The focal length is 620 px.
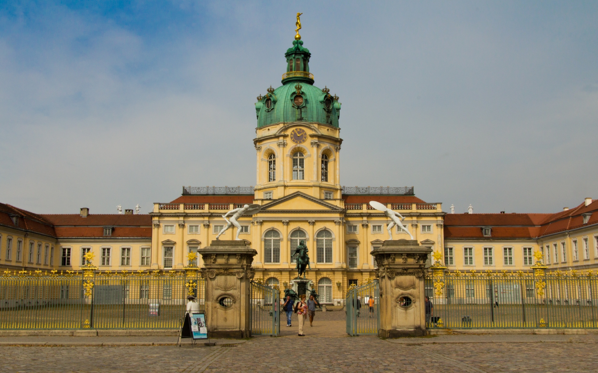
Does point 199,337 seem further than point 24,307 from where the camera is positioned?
No

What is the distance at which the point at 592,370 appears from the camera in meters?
15.6

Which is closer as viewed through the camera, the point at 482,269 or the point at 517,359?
the point at 517,359

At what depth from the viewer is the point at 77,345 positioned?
21.5 metres

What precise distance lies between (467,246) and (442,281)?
154ft

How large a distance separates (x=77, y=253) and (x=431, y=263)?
39856 mm

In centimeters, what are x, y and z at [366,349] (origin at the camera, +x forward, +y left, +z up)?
(2008, -218, -526)

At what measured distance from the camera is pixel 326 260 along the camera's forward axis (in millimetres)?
64250

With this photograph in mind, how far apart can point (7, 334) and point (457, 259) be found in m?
54.1

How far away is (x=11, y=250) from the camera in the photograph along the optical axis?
59.3 m

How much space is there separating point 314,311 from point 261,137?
3811 centimetres

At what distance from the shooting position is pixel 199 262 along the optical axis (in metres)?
66.4

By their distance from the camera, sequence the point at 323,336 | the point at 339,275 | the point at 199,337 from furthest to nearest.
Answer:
the point at 339,275
the point at 323,336
the point at 199,337

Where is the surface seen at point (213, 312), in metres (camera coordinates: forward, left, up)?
(22.66, 3.11, -4.59)

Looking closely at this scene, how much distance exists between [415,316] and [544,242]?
51.3m

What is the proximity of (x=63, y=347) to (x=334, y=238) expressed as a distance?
147 ft

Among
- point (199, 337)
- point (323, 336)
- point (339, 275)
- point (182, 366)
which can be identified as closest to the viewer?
point (182, 366)

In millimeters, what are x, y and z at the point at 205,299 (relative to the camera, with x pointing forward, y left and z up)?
(22797, 3436, -4143)

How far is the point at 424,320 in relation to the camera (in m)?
22.8

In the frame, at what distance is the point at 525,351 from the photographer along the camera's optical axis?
19.5 meters

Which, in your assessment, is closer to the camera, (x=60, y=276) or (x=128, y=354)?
(x=128, y=354)

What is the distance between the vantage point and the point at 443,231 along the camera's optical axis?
230 feet
